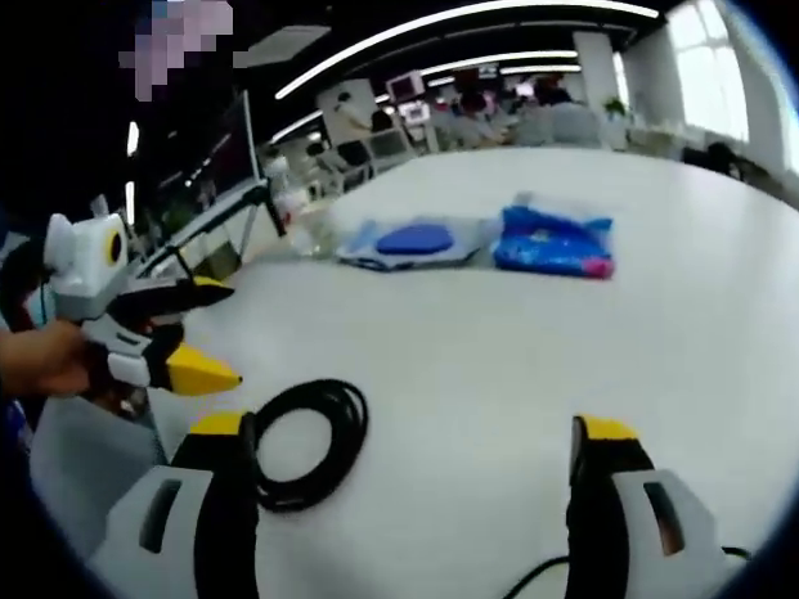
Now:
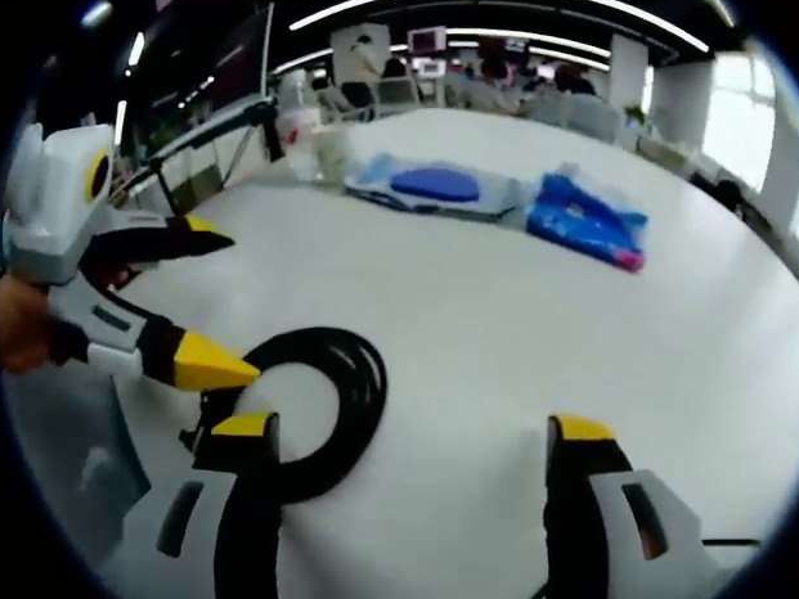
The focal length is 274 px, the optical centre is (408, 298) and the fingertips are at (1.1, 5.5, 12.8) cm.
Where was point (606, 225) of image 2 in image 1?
[574, 240]
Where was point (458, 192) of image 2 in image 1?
[431, 244]
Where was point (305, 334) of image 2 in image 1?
[308, 386]
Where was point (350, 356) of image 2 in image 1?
[337, 396]
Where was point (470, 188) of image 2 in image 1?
[441, 238]
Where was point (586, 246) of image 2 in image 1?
[551, 267]
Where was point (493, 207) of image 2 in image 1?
[462, 252]
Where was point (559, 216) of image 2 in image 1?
[523, 245]
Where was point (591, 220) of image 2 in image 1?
[557, 240]
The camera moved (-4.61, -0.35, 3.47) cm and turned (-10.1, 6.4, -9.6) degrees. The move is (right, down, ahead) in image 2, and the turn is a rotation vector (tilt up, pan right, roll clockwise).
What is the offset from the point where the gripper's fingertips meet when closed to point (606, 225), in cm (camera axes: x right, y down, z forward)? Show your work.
In image 1: (574, 240)
Lens distortion: too large to triangulate
Estimated depth ≈ 22.4 cm
Right of the camera ≈ 20.6 cm
Down from the camera ≈ -7.6 cm
From the fingertips = (right, down, depth) - fingertips = (20.6, -7.6, 22.4) - (1.1, 5.5, 12.8) = (19.5, -13.1, 9.6) cm
Between the fingers? no
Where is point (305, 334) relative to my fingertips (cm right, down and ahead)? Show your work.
In image 1: (308, 386)
Lens distortion: too large to triangulate
Estimated depth ≈ 16.6 cm
Right of the camera ≈ -6.6 cm
Down from the camera ≈ 2.3 cm
From the fingertips = (right, down, depth) - fingertips = (-6.6, 2.3, 16.6) - (1.1, 5.5, 12.8) = (-7.7, -3.2, 3.8) cm
Between the fingers? no
